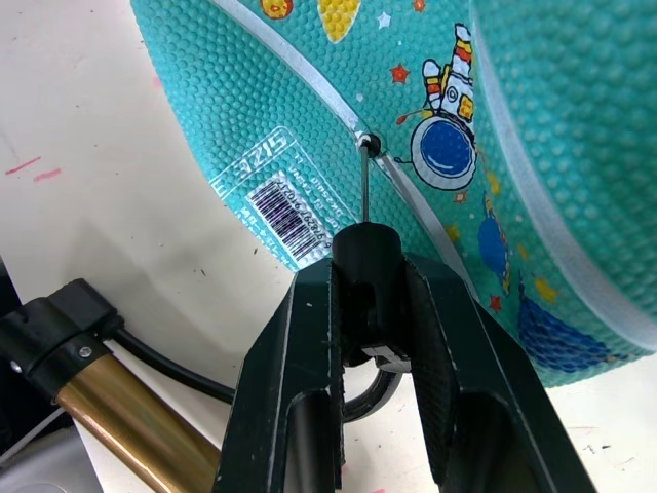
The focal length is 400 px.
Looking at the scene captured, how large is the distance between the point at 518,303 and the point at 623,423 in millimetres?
156

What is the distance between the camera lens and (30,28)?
209 millimetres

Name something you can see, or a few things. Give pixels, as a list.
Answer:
- needle (365, 184)

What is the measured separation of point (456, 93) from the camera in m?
0.100

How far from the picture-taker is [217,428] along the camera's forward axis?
0.691 ft

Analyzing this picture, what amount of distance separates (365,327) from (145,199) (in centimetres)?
16.5

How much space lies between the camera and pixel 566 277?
0.209 feet

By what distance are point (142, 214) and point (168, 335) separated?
0.212 ft

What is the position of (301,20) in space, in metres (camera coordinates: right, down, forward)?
(-0.008, -0.061, 0.109)

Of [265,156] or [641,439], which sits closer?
[265,156]

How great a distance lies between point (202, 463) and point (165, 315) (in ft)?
0.242

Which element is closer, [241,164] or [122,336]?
[241,164]

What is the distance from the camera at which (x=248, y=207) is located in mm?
126

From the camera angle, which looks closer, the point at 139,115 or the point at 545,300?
the point at 545,300

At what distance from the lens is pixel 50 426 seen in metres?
0.340

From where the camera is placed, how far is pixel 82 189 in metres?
0.211

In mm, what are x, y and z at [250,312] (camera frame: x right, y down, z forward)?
(-40, 35, 202)

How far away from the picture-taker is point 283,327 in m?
0.071
